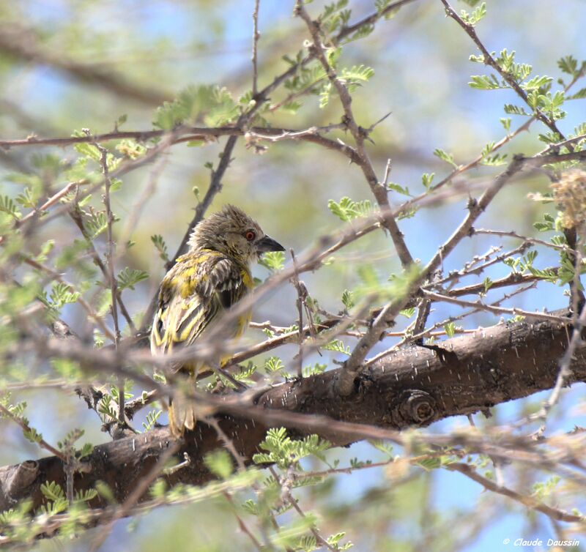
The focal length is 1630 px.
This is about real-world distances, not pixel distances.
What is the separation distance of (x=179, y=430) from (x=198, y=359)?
4079 millimetres

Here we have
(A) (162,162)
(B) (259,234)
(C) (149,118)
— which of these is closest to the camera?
(A) (162,162)

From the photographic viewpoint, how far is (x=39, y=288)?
227 inches

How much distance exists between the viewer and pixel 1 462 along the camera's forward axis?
59.4 ft

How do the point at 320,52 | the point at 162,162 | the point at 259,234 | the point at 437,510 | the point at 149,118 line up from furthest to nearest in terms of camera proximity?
the point at 149,118
the point at 259,234
the point at 437,510
the point at 320,52
the point at 162,162

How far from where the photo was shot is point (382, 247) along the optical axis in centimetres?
1245

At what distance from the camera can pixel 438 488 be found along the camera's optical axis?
10750 mm

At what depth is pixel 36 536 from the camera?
23.6 feet

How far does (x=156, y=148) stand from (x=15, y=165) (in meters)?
8.58

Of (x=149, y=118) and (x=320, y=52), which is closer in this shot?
(x=320, y=52)

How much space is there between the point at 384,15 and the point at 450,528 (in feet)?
9.88

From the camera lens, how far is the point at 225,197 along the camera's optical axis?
20.3 m

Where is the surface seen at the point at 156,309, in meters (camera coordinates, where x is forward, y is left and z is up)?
(11.38, 0.96, -0.23)

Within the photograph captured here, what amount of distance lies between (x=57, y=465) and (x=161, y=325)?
2.84 metres

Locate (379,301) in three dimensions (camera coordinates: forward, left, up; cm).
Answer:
(488, -26, -8)

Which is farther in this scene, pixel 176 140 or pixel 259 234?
pixel 259 234

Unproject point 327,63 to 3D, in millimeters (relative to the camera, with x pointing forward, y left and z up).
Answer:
(6832, -146, 893)

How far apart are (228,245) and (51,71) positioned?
4.23 m

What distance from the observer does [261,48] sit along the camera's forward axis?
17141mm

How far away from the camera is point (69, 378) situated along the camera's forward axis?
5617 mm

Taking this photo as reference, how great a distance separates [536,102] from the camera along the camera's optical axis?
23.4ft

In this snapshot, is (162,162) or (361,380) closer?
(162,162)

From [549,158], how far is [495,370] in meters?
1.91
